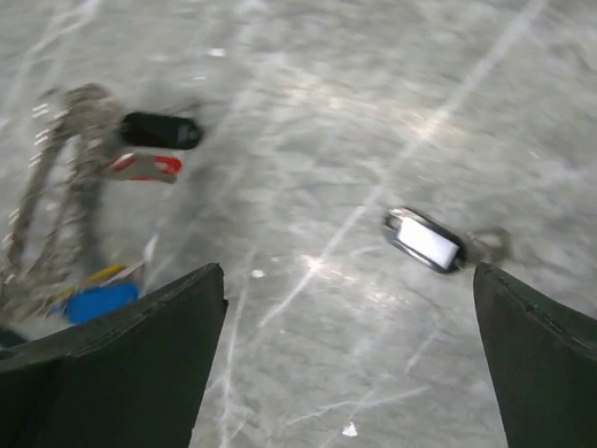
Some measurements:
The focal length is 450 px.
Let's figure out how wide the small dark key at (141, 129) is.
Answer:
The small dark key at (141, 129): about 1.9 centimetres.
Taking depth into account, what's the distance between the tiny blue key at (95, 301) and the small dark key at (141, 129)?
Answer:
I get 11.3 centimetres.
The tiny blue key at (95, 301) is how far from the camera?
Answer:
It's roughly 28.0 centimetres from the lens.
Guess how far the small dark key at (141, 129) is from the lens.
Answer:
The small dark key at (141, 129) sits about 25.9 centimetres away.
